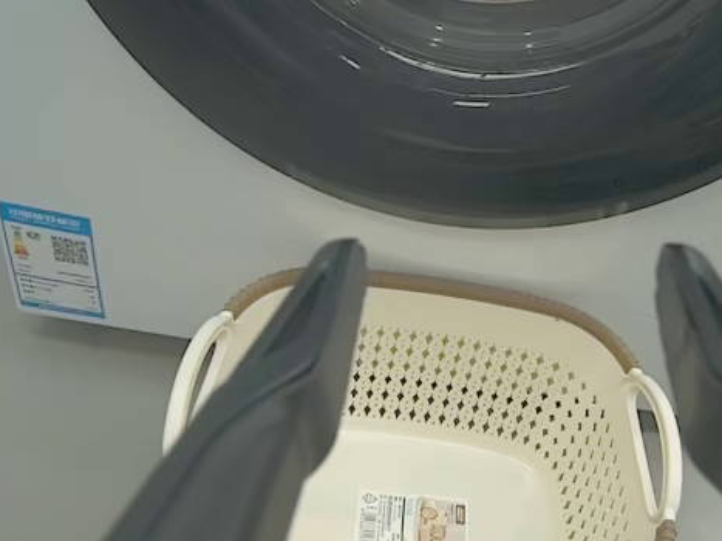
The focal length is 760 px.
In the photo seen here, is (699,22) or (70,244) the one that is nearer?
(699,22)

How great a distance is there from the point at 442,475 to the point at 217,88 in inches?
13.31

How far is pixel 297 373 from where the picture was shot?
0.087 m

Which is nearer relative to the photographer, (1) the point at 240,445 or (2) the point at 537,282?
(1) the point at 240,445

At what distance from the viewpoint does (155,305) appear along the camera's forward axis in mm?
623

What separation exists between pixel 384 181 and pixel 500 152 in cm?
7.2

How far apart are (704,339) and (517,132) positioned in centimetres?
36.4

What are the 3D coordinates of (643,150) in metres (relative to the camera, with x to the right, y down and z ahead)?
(0.163, -0.067, 0.413)

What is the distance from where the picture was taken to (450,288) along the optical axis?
0.553 metres

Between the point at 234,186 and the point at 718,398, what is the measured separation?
0.472 m

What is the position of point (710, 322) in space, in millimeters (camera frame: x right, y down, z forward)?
(39, 6, 81)

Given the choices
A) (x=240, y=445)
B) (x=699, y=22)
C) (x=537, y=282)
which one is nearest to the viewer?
(x=240, y=445)

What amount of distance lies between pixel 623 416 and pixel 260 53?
1.084ft

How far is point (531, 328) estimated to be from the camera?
0.556m

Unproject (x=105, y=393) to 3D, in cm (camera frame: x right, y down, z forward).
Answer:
(-19.1, 9.1, 64.3)

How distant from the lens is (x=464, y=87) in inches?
17.11

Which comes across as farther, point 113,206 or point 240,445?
point 113,206

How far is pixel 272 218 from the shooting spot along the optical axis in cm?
54.2

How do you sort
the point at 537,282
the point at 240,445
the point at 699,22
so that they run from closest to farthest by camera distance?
the point at 240,445, the point at 699,22, the point at 537,282

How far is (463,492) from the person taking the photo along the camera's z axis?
1.938 ft

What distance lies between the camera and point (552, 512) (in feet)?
1.893

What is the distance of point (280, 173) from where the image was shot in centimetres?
51.3

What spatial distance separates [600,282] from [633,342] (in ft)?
0.240
